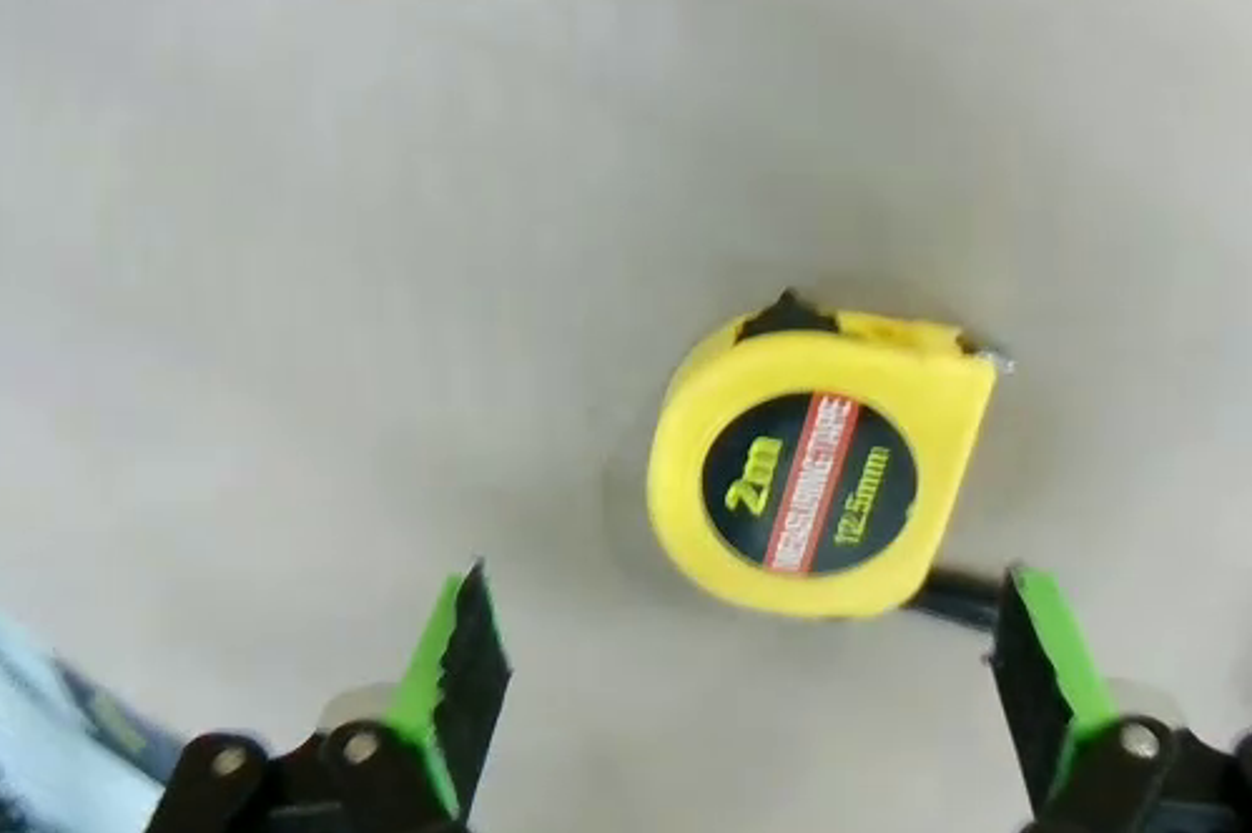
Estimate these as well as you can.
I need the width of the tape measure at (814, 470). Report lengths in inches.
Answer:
Something like 2.2 inches.
